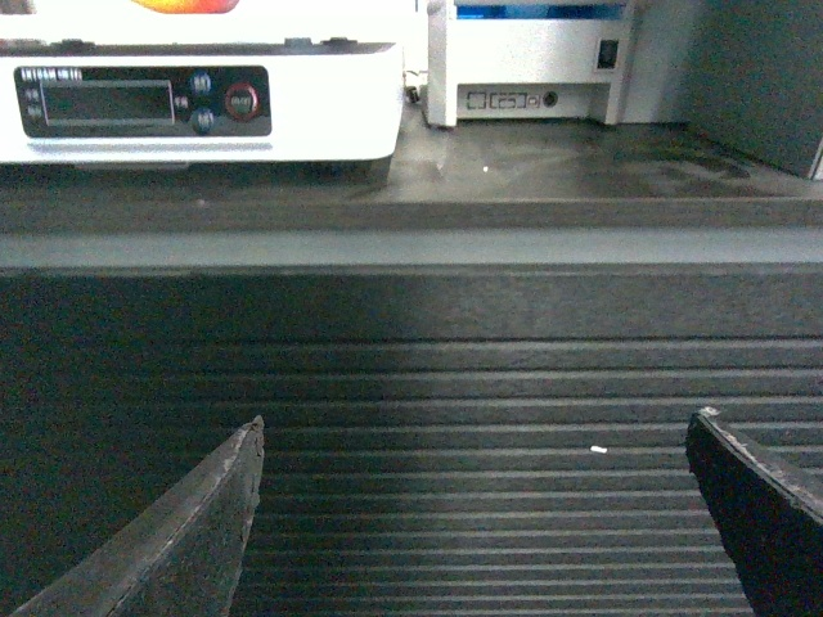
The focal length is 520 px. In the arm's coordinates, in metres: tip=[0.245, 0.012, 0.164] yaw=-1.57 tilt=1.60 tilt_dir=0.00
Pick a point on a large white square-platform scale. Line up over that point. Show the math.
Large white square-platform scale: at (194, 108)
Spot straight below the gripper: (463, 507)
Error right in the image ≈ -0.133 m
Error up in the image ≈ 0.216 m
Image right, in the arm's axes = (cos(yaw), sin(yaw)) = (cos(-1.57), sin(-1.57)) = (0.001, -1.000)
Image up, in the arm's axes = (-sin(yaw), cos(yaw)) = (1.000, 0.001)
Move = error right × image right + error up × image up = -0.133 × (0.001, -1.000) + 0.216 × (1.000, 0.001) = (0.216, 0.133) m
Target = tip + move = (0.245, 0.012) + (0.216, 0.133) = (0.461, 0.145) m
Distance to move = √(0.216² + 0.133²) = 0.254 m
Lined up already (within 0.02 m)? 0.254 ≥ 0.02, so no
